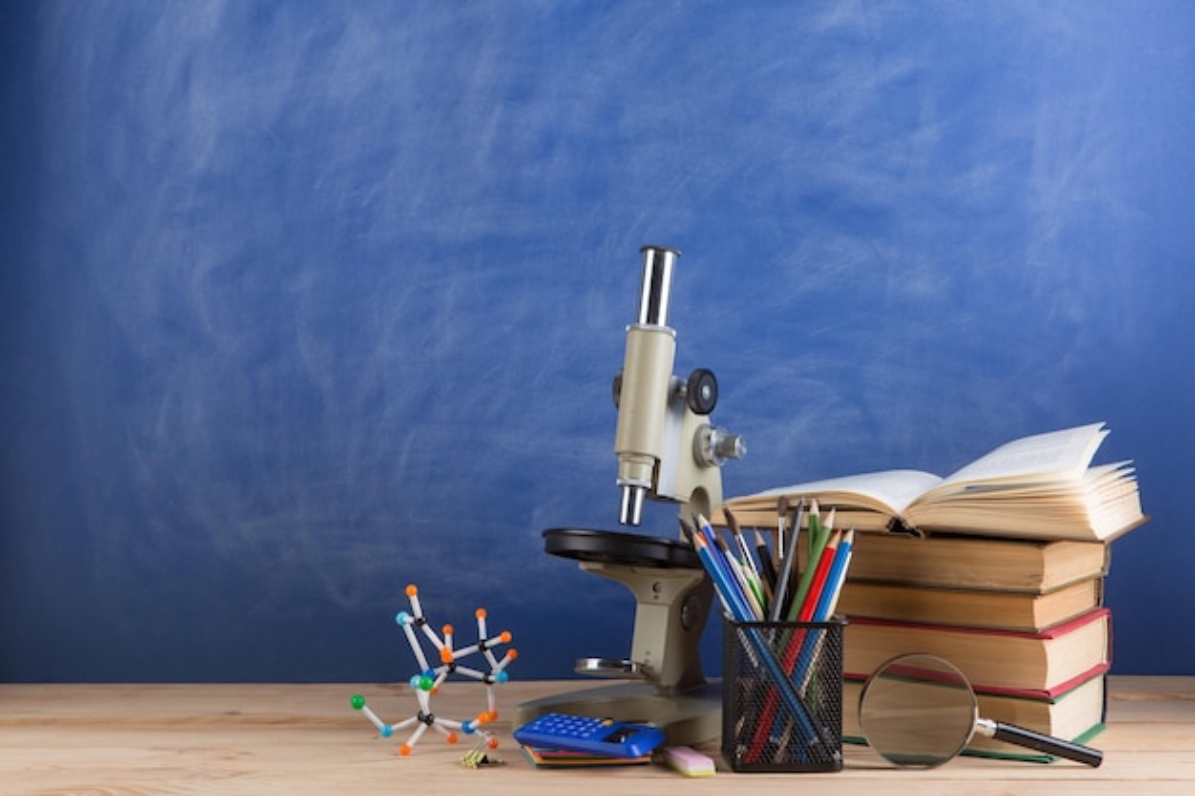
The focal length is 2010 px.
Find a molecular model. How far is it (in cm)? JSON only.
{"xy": [441, 676], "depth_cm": 141.1}
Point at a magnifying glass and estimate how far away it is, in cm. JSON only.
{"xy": [940, 716], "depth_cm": 130.8}
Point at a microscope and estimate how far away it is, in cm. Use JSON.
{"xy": [653, 564], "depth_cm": 140.9}
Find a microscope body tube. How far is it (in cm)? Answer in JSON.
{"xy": [646, 386], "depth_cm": 140.0}
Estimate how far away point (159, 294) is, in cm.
168.6
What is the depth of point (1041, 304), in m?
1.708
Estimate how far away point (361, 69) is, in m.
1.701
